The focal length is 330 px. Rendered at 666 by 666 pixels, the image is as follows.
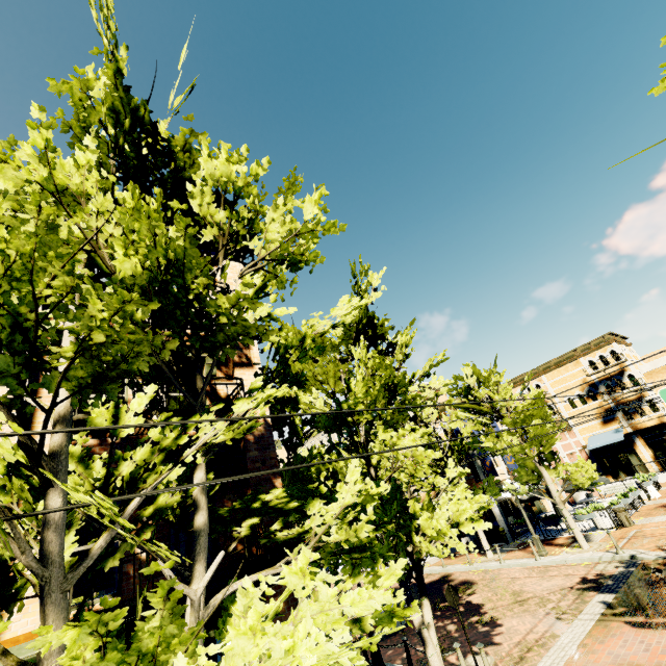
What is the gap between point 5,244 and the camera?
8.77 feet

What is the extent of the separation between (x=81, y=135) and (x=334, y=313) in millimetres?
4312

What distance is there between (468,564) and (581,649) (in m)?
11.8

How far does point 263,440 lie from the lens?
8836 mm

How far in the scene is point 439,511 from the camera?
8461mm

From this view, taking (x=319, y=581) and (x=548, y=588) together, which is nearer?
(x=319, y=581)

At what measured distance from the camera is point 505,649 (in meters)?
9.67

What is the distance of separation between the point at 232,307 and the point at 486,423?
61.5 ft

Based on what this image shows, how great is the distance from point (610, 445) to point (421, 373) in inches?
1280

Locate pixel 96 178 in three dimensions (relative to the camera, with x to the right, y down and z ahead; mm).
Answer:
(-2552, -1666, 3590)

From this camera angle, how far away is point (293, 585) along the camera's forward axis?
2609 millimetres

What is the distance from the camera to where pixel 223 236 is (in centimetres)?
455

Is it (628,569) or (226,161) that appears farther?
(628,569)

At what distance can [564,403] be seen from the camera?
3422 centimetres

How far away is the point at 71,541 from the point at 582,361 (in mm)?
40493

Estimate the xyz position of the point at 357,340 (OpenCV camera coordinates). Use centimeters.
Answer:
(80, 26, 1094)

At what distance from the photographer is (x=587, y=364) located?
32938 mm

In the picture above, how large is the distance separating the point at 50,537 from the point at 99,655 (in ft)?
4.18

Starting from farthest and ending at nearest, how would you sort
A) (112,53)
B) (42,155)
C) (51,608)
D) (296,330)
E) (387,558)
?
(296,330)
(387,558)
(112,53)
(42,155)
(51,608)

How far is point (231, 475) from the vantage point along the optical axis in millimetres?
8164

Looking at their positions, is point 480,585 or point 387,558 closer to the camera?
point 387,558

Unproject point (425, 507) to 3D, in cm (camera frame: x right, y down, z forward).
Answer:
(237, 449, 858)

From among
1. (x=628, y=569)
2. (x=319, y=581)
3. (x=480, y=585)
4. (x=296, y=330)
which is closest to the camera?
(x=319, y=581)
